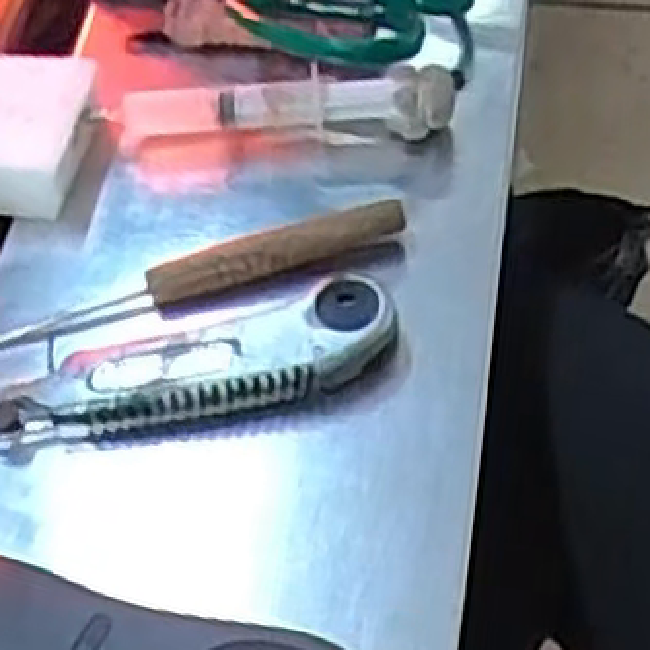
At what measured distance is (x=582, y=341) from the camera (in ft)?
1.859

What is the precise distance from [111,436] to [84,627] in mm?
76

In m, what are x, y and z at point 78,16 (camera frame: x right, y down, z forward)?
(-0.115, -0.145, 0.629)

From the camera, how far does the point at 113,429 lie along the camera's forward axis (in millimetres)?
468

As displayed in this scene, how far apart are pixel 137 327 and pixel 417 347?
0.109m

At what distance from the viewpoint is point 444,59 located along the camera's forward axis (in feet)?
1.910

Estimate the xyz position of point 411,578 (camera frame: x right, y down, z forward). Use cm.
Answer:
(2.9, 8.5, 42.6)

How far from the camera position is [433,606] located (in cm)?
42.1

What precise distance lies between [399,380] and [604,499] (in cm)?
15.0

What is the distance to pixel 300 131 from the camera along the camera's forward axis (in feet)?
1.781

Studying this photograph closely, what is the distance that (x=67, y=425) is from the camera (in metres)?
0.467

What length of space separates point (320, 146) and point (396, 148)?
0.105 ft

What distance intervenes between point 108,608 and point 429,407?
13.4 centimetres

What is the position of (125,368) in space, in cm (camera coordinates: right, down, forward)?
(-7.0, 1.6, 46.3)

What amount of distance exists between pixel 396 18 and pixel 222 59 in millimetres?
84

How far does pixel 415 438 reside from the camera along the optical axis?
463mm

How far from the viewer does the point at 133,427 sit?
1.533 ft

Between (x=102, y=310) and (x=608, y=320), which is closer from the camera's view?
(x=102, y=310)

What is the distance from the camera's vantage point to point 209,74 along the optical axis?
582mm
